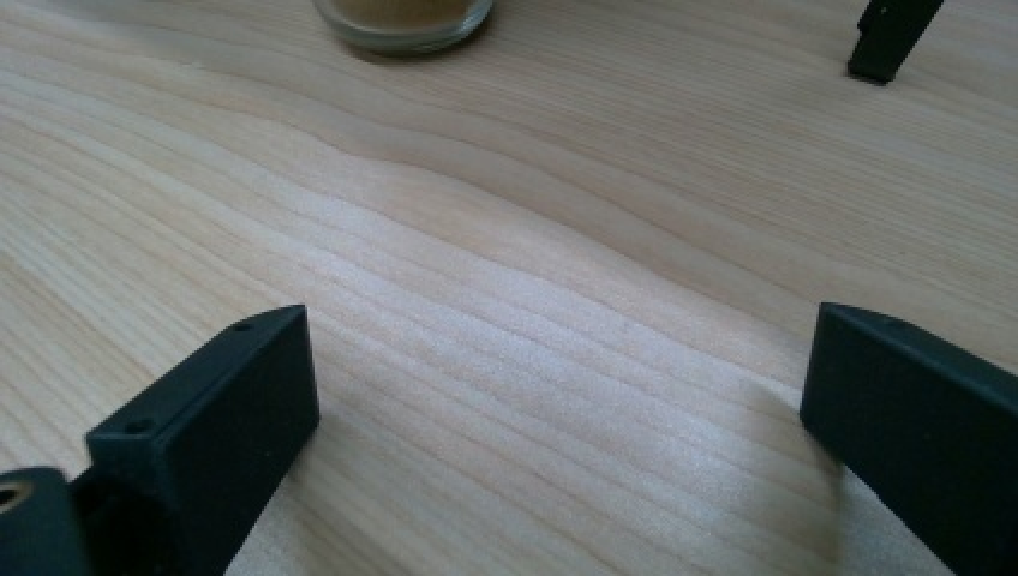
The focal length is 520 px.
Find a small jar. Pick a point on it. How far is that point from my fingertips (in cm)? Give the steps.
Where the fingertips would meet: at (549, 318), depth: about 11.2 cm
Small jar: at (394, 27), depth: about 14.8 cm
Ahead = object depth - fingertip depth = 14.8 - 11.2 = 3.6 cm
Right of the fingertips: about -4.1 cm
Down from the fingertips: about -8.1 cm
Straight-line distance = sqrt(ahead^2 + right^2 + down^2) = sqrt(3.6^2 + (-4.1)^2 + (-8.1)^2) = 9.8 cm
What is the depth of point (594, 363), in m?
0.097
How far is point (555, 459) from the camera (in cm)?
8.7
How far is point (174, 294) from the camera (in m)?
0.104
